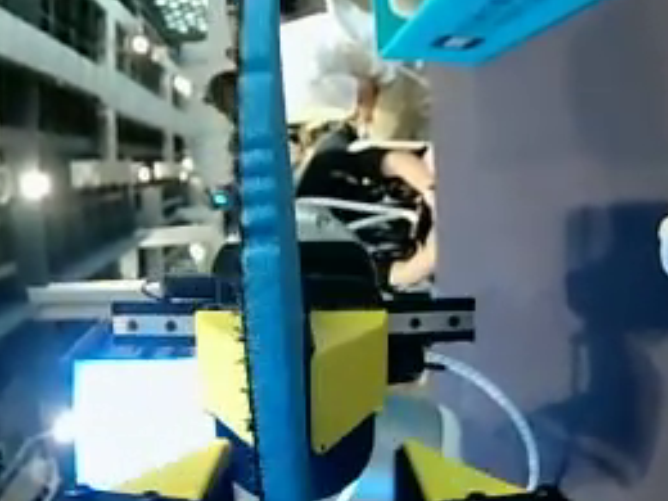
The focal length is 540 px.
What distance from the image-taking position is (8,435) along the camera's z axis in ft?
19.45

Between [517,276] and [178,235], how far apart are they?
724.1 cm

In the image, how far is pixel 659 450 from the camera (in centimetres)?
35.3

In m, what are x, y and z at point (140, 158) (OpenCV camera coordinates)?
(-2.848, -1.363, 7.522)

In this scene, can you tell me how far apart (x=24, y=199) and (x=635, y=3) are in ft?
25.21

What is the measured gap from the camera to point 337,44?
1.99 m

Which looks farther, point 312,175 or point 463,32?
point 312,175

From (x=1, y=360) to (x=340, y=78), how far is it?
6.19 metres

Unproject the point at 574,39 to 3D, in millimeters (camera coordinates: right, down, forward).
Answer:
(229, -199, 449)

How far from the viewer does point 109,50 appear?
23.691 feet

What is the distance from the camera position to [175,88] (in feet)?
24.35

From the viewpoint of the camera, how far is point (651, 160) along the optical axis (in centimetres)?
36.3

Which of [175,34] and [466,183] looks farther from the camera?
[175,34]

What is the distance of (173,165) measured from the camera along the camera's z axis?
754.9 centimetres

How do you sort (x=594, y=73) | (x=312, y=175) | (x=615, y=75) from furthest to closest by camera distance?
(x=312, y=175) > (x=594, y=73) > (x=615, y=75)

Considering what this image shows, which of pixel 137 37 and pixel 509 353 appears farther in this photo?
pixel 137 37

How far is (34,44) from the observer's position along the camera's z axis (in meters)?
6.30

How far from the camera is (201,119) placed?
286.73 inches

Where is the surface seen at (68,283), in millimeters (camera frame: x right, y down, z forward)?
(-3670, 468, 6833)

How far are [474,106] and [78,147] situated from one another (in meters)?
7.83

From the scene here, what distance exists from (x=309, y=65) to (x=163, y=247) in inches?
232.27

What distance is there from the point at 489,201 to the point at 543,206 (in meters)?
0.14

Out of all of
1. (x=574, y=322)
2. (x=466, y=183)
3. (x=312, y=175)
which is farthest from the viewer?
(x=312, y=175)
